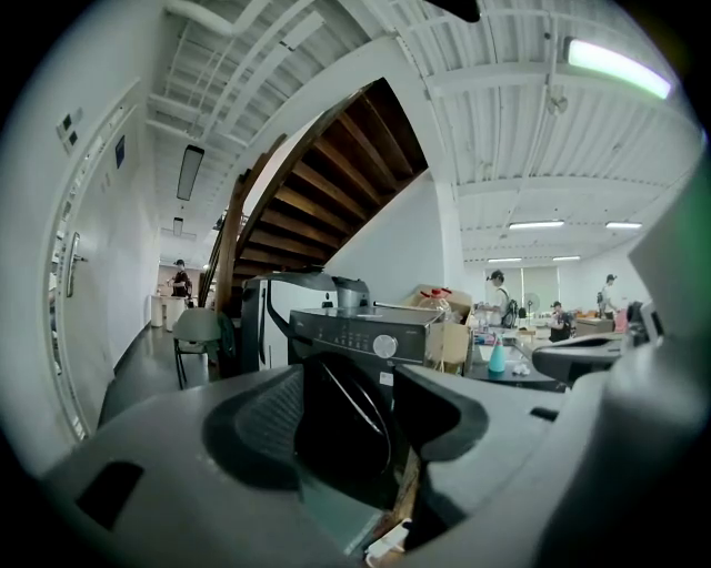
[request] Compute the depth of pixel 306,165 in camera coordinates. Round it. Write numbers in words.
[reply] one hundred twenty-six centimetres
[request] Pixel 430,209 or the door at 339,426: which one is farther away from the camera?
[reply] pixel 430,209
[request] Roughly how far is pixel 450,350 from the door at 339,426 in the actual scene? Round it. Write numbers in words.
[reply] sixty-nine centimetres
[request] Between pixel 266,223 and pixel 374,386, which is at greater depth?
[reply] pixel 266,223
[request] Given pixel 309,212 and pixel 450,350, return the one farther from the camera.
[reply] pixel 309,212
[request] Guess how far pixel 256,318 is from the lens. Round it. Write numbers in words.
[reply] one hundred four centimetres
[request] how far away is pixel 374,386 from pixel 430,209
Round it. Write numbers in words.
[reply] one hundred ninety-nine centimetres
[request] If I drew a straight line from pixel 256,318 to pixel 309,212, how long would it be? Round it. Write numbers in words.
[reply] one hundred fifteen centimetres
